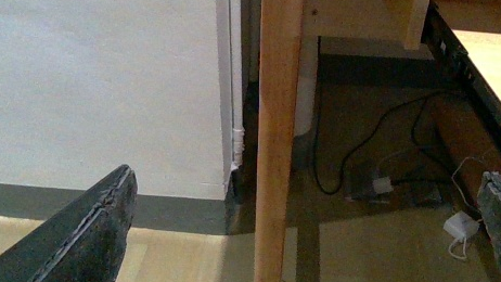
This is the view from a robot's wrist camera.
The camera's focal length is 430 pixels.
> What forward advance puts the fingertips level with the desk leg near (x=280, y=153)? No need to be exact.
Roughly 30 centimeters
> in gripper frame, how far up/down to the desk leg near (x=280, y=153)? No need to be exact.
22 centimeters down
